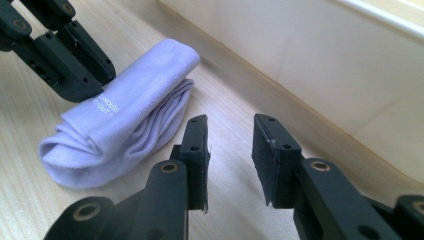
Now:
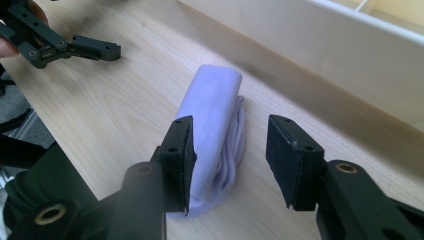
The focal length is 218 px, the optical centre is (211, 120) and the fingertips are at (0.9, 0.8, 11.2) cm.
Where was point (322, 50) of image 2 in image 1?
[284, 42]
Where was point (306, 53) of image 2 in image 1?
[267, 51]
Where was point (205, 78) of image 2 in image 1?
[163, 49]
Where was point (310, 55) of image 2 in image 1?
[270, 53]
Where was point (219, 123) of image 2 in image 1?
[158, 86]
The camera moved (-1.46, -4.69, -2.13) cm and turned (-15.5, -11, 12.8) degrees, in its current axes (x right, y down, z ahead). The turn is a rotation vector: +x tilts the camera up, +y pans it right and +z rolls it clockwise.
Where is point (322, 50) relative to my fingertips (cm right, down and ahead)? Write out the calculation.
Match in image 1: (284, 42)
Lens distortion: small
Without the rotation = (284, 42) rotated by (15.5, 11, -12.8) degrees = (319, -70)
Shift in y = -70 − 50 = -120 px
Pixels from centre = -70 − 120 = -190 px
Depth = (focal length × move down − pixels from centre × move ahead) / shift = (218 × (-4.69) − (-190) × (-2.13)) / (-120) = (-1022.42 − 404.7) / (-120) = -1427.12 / (-120) = 11.9 cm
Right of the camera = (x − centre x) × depth / focal length = (322 − 211) × 11.9 / 218 = 6.1 cm
Down from the camera = (y − centre y) × depth / focal length = (50 − 120) × 11.9 / 218 = -3.8 cm
From the fingertips = (right, down, depth) − fingertips = (6.1, -3.8, 11.9) − (0.9, 0.8, 11.2) = (5.2, -4.6, 0.7) cm
Would the fingertips close on that exact spot? no
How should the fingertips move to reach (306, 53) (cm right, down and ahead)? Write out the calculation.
Match in image 1: (267, 51)
Lens distortion: small
Without the rotation = (267, 51) rotated by (15.5, 11, -12.8) degrees = (298, -49)
Shift in y = -49 − 53 = -102 px
Pixels from centre = -49 − 120 = -169 px
Depth = (focal length × move down − pixels from centre × move ahead) / shift = (218 × (-4.69) − (-169) × (-2.13)) / (-102) = (-1022.42 − 359.97) / (-102) = -1382.39 / (-102) = 13.6 cm
Right of the camera = (x − centre x) × depth / focal length = (306 − 211) × 13.6 / 218 = 5.9 cm
Down from the camera = (y − centre y) × depth / focal length = (53 − 120) × 13.6 / 218 = -4.2 cm
From the fingertips = (right, down, depth) − fingertips = (5.9, -4.2, 13.6) − (0.9, 0.8, 11.2) = (5.0, -5.0, 2.4) cm
Would the fingertips close on that exact spot? no
